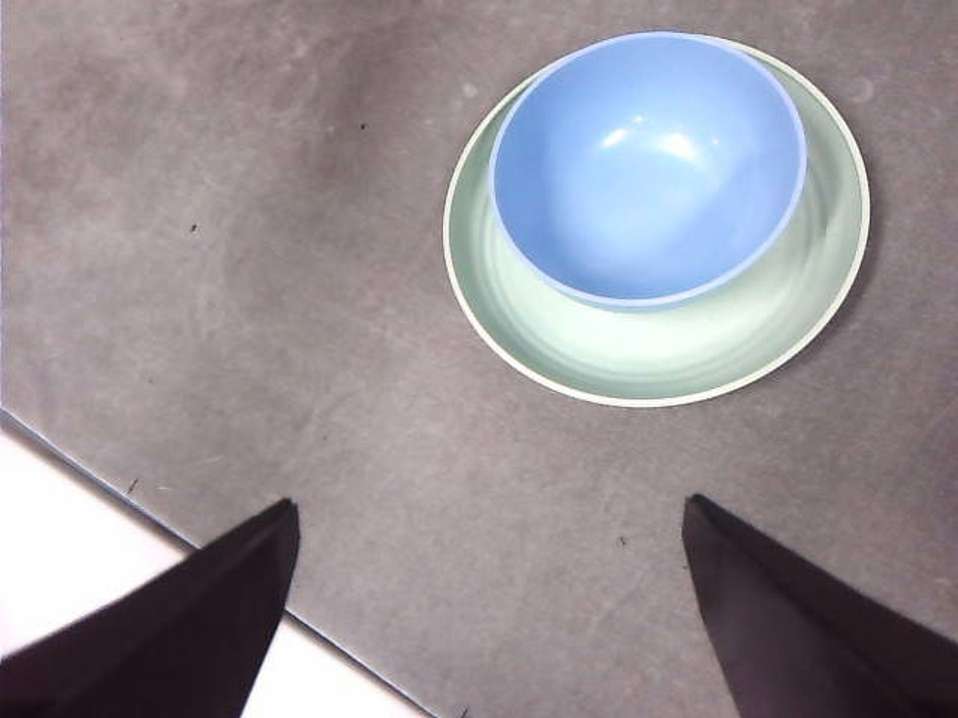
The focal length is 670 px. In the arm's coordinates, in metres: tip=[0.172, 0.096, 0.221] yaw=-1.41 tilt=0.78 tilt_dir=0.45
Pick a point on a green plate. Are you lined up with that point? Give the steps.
Green plate: pixel (659, 349)
Where the gripper would land if lowered straight down: (612, 579)
Offset right in the picture ≈ 0.029 m
Offset up in the picture ≈ 0.107 m
Picture right, in the arm's axes = (cos(yaw), sin(yaw)) = (cos(-1.41), sin(-1.41)) = (0.160, -0.987)
Picture up, in the arm's axes = (-sin(yaw), cos(yaw)) = (0.987, 0.160)
Move = offset right * picture right + offset up * picture up = 0.029 * (0.160, -0.987) + 0.107 * (0.987, 0.160) = (0.110, -0.012) m
Target = tip + move = (0.172, 0.096) + (0.110, -0.012) = (0.282, 0.084) m
Distance to move = sqrt(0.110^2 + (-0.012)^2) = 0.111 m
Lined up (within 0.02 m)? 0.111 >= 0.02, so no
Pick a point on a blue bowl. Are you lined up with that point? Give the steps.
Blue bowl: pixel (647, 166)
Where the gripper would land if lowered straight down: (612, 579)
Offset right in the picture ≈ 0.031 m
Offset up in the picture ≈ 0.212 m
Picture right, in the arm's axes = (cos(yaw), sin(yaw)) = (cos(-1.41), sin(-1.41)) = (0.160, -0.987)
Picture up, in the arm's axes = (-sin(yaw), cos(yaw)) = (0.987, 0.160)
Move = offset right * picture right + offset up * picture up = 0.031 * (0.160, -0.987) + 0.212 * (0.987, 0.160) = (0.214, 0.003) m
Target = tip + move = (0.172, 0.096) + (0.214, 0.003) = (0.386, 0.099) m
Distance to move = sqrt(0.214^2 + 0.003^2) = 0.214 m
Lined up (within 0.02 m)? 0.214 >= 0.02, so no
